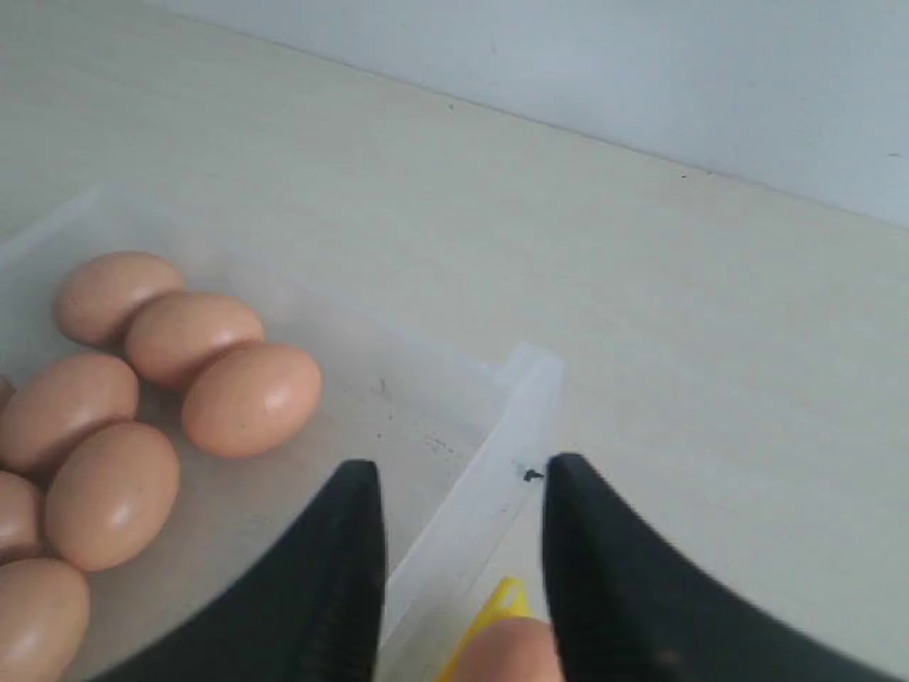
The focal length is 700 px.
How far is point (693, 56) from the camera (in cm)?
40.5
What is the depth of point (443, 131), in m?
0.483
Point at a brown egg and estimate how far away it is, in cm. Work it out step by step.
Pixel: (253, 398)
Edge pixels: (229, 353), (275, 445)
Span in pixels = √((275 - 229)² + (445 - 353)²) = 103 px
Actual span ≈ 4.3 cm
Depth = focal length · actual span / span in pixels = 700 · 4.3 / 103 = 29.2 cm
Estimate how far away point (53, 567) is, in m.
0.235
